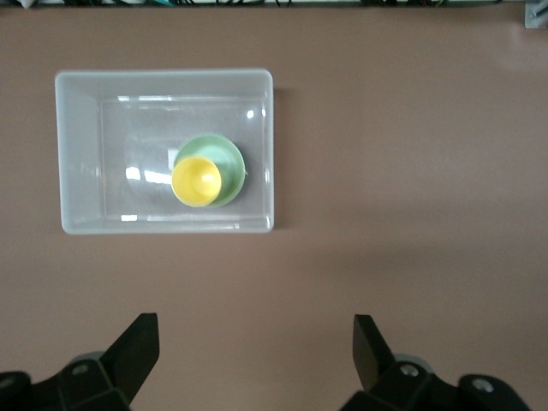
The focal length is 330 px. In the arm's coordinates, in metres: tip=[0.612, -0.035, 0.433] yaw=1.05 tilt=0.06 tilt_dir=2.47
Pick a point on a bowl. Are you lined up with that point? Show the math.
Bowl: pixel (226, 158)
Where the gripper would land: (269, 238)
Offset right in the image ≈ -0.067 m
Offset up in the image ≈ 0.137 m
Image right, in the arm's axes = (cos(yaw), sin(yaw)) = (cos(1.05), sin(1.05)) = (0.498, 0.867)
Image up, in the arm's axes = (-sin(yaw), cos(yaw)) = (-0.867, 0.498)
Move = offset right · image right + offset up · image up = -0.067 · (0.498, 0.867) + 0.137 · (-0.867, 0.498) = (-0.152, 0.010) m
New position = tip + move = (0.612, -0.035) + (-0.152, 0.010) = (0.460, -0.025) m
Distance to move = √((-0.152)² + 0.010²) = 0.152 m
Lined up (within 0.02 m)? 0.152 ≥ 0.02, so no
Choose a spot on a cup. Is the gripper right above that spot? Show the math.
Cup: pixel (195, 181)
Where the gripper would land: (269, 238)
Offset right in the image ≈ -0.110 m
Offset up in the image ≈ 0.098 m
Image right, in the arm's axes = (cos(yaw), sin(yaw)) = (cos(1.05), sin(1.05)) = (0.498, 0.867)
Image up, in the arm's axes = (-sin(yaw), cos(yaw)) = (-0.867, 0.498)
Move = offset right · image right + offset up · image up = -0.110 · (0.498, 0.867) + 0.098 · (-0.867, 0.498) = (-0.140, -0.047) m
New position = tip + move = (0.612, -0.035) + (-0.140, -0.047) = (0.472, -0.082) m
Distance to move = √((-0.140)² + (-0.047)²) = 0.148 m
Lined up (within 0.02 m)? 0.148 ≥ 0.02, so no
